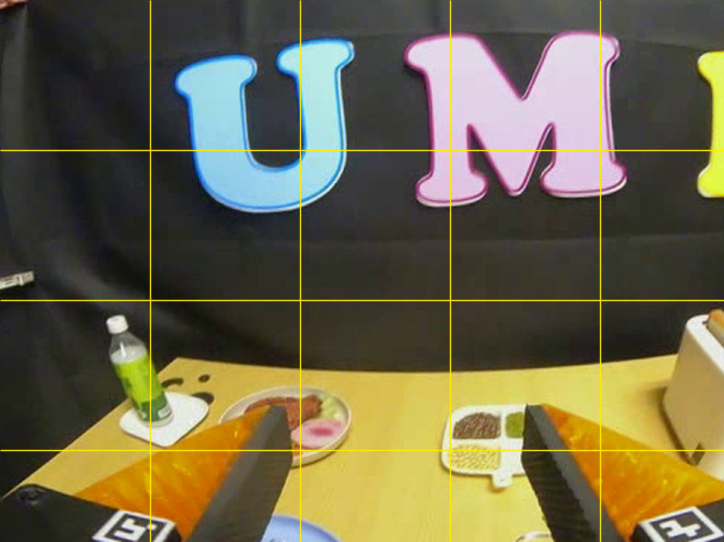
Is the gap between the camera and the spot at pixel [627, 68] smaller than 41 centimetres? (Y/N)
N
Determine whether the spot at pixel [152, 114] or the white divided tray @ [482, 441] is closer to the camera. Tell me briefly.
That's the white divided tray @ [482, 441].
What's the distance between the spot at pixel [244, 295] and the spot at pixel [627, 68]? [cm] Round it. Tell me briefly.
About 83 centimetres apart.
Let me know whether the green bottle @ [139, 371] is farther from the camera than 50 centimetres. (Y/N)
Y
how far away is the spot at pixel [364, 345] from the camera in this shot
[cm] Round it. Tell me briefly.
The camera is 90 centimetres from the spot at pixel [364, 345].
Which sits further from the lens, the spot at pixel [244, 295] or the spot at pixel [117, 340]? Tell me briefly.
Looks like the spot at pixel [244, 295].
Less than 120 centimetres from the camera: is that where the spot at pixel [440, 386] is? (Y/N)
Y
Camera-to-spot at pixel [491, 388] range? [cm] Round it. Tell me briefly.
I'd say 74 centimetres.
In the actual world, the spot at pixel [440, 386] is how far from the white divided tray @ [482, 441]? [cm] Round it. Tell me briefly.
The distance is about 19 centimetres.
